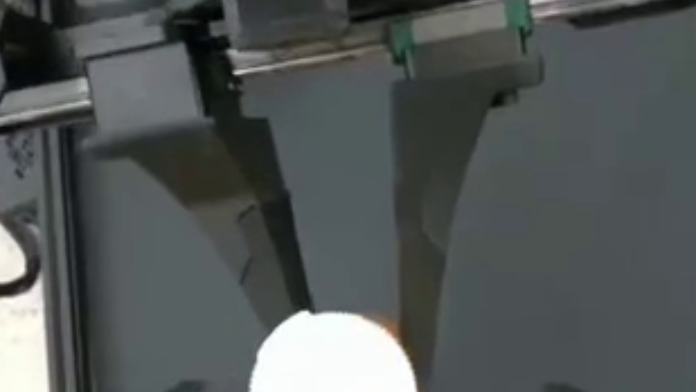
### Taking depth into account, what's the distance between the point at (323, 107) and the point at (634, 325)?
About 22.5 cm

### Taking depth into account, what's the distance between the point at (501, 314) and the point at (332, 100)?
About 17.1 cm

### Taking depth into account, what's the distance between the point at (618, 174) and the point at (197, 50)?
About 31.7 cm

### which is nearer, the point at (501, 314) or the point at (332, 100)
The point at (501, 314)

